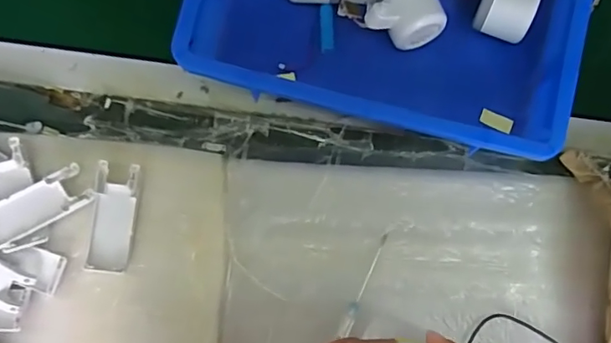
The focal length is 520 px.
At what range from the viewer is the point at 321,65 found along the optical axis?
0.55 m

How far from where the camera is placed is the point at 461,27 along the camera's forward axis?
52.9 cm

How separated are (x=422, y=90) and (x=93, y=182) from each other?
339 mm

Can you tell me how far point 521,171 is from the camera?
1.696ft

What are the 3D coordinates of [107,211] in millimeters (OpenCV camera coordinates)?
(-187, 40, 525)

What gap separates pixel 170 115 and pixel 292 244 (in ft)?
0.60

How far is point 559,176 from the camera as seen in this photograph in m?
0.51

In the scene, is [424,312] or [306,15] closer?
[424,312]

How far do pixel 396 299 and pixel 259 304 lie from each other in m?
0.14

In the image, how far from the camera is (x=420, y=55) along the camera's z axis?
0.54 m

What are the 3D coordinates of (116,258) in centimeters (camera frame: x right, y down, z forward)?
(-17.7, 8.5, 51.7)

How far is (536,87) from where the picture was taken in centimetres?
51.7

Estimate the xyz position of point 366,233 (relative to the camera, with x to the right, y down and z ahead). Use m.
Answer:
(0.063, 0.064, 0.517)

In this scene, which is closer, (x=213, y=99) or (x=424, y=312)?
(x=424, y=312)

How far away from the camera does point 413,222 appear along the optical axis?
1.682 feet

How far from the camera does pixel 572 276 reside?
0.50 meters

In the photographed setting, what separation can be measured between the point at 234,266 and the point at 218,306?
0.04 m

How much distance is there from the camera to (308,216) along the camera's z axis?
0.52 metres

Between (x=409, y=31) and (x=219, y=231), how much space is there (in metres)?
0.27

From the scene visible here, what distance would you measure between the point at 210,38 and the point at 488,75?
0.922ft
